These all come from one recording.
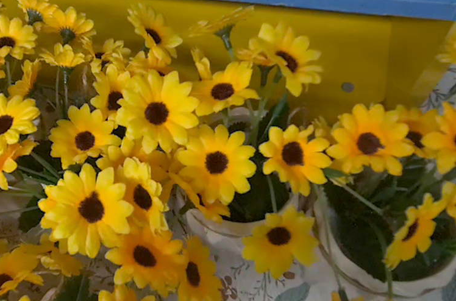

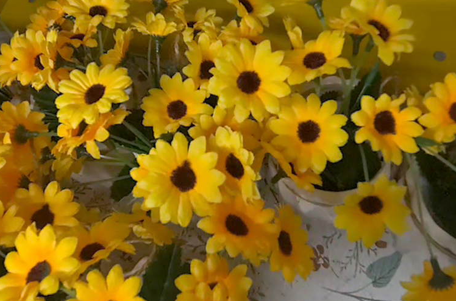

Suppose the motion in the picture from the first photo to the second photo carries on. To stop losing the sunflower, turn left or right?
right
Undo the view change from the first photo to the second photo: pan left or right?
right
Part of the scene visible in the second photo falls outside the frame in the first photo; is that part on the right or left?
left
